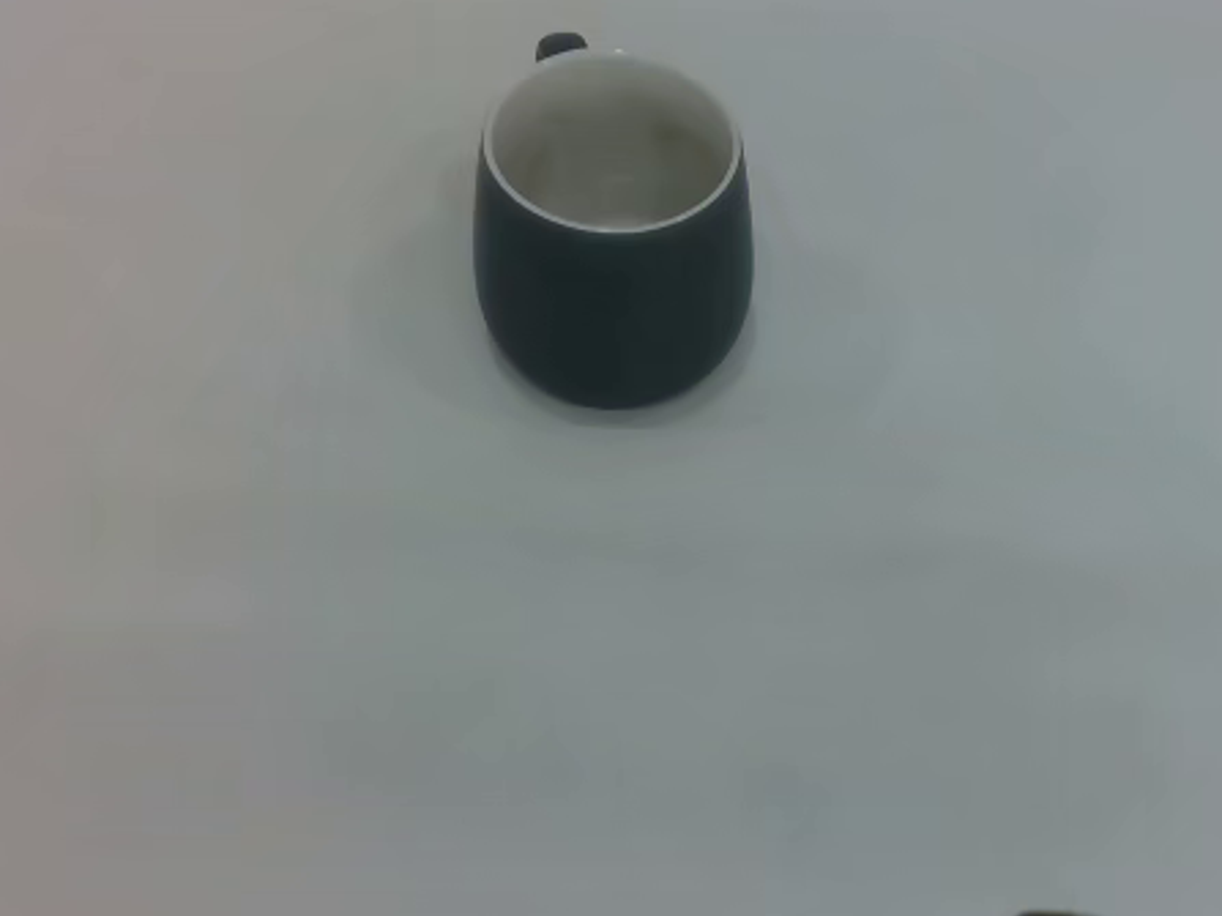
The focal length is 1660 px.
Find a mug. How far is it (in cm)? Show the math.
Pixel: (611, 198)
Edges: (612, 53), (612, 408)
Apparent span = 408 − 53 = 355 px
Real span ≈ 11.9 cm
Distance from the camera = focal length × real span ÷ apparent span = 1660 × 11.9 ÷ 355 = 55.6 cm
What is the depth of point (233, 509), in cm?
55.1
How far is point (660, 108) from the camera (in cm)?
56.6
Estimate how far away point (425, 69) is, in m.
0.663
